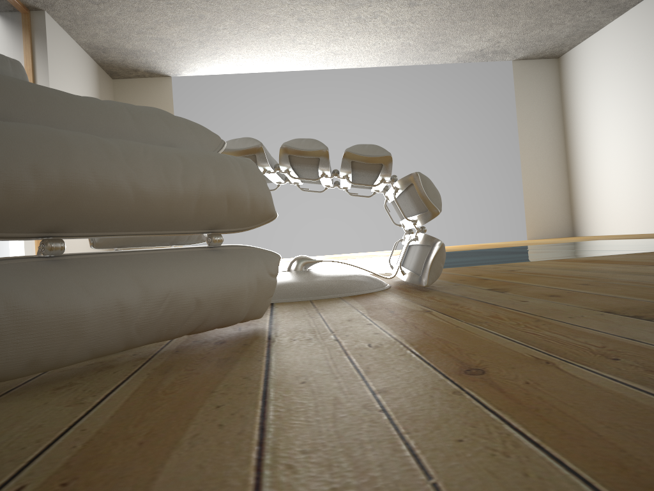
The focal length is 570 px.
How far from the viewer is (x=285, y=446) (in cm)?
39

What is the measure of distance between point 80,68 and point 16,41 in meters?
1.16

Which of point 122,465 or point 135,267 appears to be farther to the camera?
point 135,267

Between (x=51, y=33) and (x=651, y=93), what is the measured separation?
601cm

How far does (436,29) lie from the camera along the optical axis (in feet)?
20.8

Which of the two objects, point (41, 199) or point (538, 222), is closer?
point (41, 199)

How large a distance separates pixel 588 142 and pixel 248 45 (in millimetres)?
4380

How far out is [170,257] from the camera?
81 centimetres

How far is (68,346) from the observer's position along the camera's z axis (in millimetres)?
632

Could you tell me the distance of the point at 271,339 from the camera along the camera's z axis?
845mm

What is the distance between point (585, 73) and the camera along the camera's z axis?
7.11 metres

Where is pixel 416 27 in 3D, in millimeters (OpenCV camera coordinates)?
(982, -2211, 6243)

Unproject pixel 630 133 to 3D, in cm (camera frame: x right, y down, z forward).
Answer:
(339, -106, 633)

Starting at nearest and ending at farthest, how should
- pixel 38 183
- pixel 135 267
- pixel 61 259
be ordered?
pixel 38 183, pixel 61 259, pixel 135 267

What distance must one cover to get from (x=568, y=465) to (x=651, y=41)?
6.75 m

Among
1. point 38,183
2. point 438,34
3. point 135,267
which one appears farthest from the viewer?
point 438,34

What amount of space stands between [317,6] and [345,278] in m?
4.57

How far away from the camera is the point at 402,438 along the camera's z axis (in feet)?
1.26

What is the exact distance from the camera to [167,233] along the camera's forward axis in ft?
2.72

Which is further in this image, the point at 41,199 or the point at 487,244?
the point at 487,244

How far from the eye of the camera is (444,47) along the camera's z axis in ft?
22.9

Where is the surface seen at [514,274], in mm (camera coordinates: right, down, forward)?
(583, 143, 1761)

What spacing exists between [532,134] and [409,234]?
653 cm
